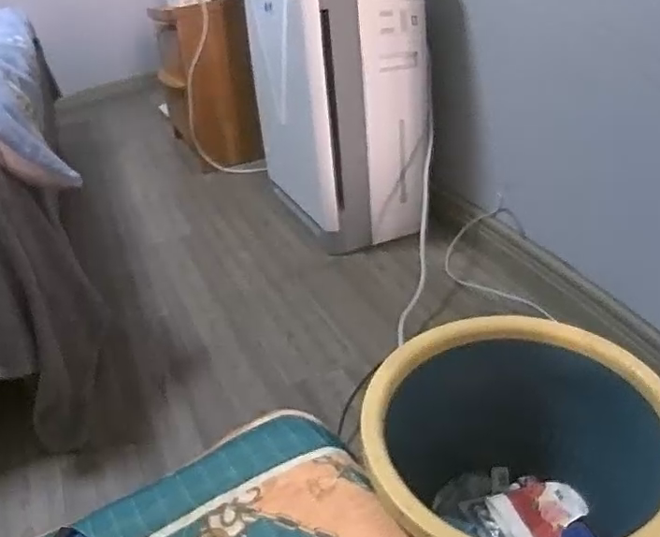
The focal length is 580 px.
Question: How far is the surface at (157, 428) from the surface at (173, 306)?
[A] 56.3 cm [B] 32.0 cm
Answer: [B] 32.0 cm

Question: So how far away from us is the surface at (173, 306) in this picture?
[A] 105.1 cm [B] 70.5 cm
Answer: [A] 105.1 cm

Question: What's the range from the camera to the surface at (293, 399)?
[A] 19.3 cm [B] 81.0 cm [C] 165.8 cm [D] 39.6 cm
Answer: [B] 81.0 cm

